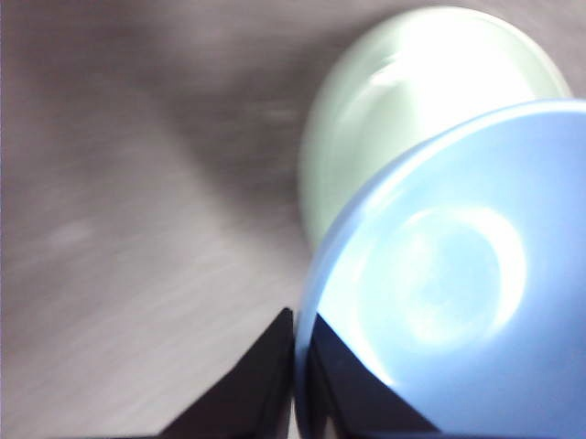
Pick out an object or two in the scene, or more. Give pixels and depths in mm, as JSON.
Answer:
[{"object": "blue bowl", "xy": [449, 293], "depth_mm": 171}]

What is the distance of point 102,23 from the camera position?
0.697 ft

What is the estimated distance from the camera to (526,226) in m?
0.162

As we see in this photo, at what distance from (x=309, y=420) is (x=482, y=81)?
253 millimetres

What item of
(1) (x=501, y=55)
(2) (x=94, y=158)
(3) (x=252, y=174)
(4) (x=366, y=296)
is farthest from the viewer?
(1) (x=501, y=55)

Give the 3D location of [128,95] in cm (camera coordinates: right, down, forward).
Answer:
(-8.9, -6.5, 21.7)

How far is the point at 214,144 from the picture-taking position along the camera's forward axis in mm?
232

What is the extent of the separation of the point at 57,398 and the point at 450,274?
0.662ft

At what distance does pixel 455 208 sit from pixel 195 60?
6.19 inches

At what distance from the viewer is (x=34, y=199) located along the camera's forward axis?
206 mm

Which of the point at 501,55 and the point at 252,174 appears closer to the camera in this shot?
the point at 252,174

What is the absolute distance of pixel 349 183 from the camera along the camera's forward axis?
0.248 meters

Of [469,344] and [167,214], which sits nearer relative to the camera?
[469,344]

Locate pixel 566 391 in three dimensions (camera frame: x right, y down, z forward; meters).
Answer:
(0.102, 0.066, 0.160)

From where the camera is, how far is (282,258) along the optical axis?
0.805 feet

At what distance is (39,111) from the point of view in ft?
0.673

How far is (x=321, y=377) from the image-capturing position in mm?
85

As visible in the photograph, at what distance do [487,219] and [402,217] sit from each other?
34 millimetres
